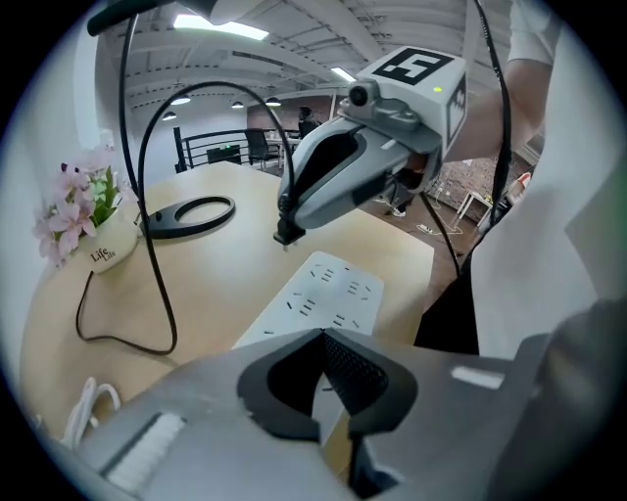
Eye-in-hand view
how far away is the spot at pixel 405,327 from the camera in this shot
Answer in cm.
15 cm
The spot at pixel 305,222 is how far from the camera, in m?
0.11 m
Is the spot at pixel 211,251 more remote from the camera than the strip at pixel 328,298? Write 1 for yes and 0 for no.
1
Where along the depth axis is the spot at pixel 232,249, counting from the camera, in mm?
206 mm
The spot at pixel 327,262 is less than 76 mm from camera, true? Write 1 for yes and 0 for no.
0
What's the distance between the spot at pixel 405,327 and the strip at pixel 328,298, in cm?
10 cm
